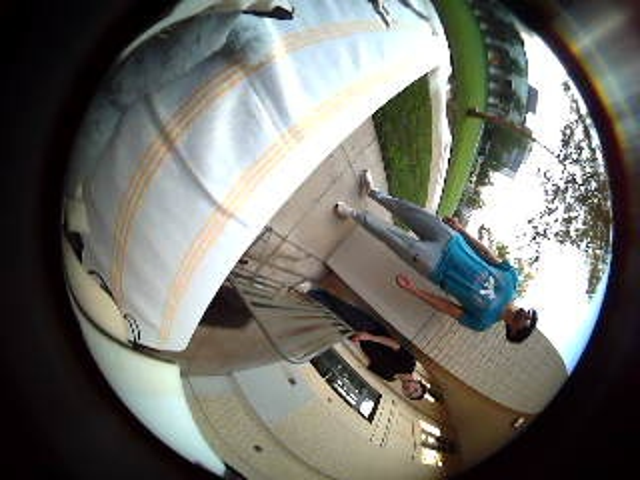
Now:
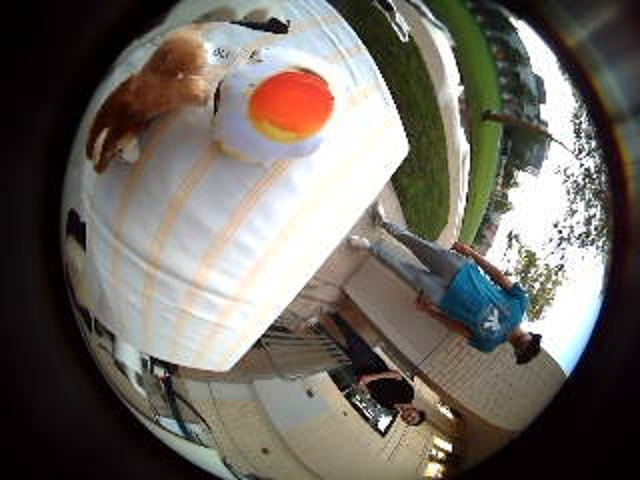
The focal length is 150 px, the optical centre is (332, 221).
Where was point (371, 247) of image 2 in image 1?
[357, 214]
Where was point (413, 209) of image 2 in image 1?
[397, 184]
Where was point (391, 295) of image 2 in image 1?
[377, 267]
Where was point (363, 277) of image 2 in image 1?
[348, 248]
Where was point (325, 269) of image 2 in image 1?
[308, 237]
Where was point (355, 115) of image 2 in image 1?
out of view
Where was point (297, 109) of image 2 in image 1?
out of view
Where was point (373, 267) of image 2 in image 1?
[359, 236]
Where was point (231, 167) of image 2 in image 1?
out of view
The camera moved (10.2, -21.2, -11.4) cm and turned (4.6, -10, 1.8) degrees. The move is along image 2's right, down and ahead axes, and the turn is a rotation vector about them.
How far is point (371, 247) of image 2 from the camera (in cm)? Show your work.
Same point in image 1: (357, 214)
Lens distortion: small
Without the rotation = (357, 214) rotated by (-4.6, 10, -1.8) degrees = (385, 225)
Disparity in y = 225 - 247 = -22 px
Pixels from centre = 225 - 221 = 4 px
Depth = (focal length · move down - pixels from centre · move ahead) / disparity = (150 · (-21.2) - 4 · (-11.4)) / (-22) = (-3180 - (-45.6)) / (-22) = -3134.4 / (-22) = 142.5 cm
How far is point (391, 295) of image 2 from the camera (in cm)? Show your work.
Same point in image 1: (377, 267)
Lens distortion: too large to triangulate
Estimated depth ≈ 140.2 cm
